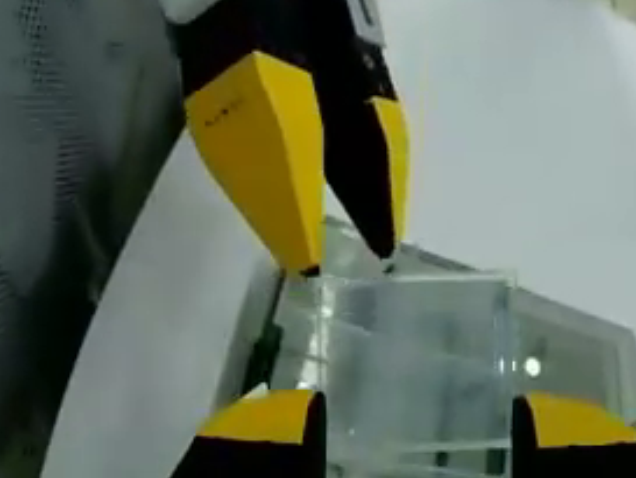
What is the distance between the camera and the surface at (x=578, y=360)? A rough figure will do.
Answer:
Its depth is about 26cm.
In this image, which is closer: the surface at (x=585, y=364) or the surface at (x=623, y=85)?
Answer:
That's the surface at (x=585, y=364).
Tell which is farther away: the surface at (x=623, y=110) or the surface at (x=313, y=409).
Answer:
The surface at (x=623, y=110) is further away.
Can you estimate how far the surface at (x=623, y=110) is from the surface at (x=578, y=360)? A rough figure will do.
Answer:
37cm
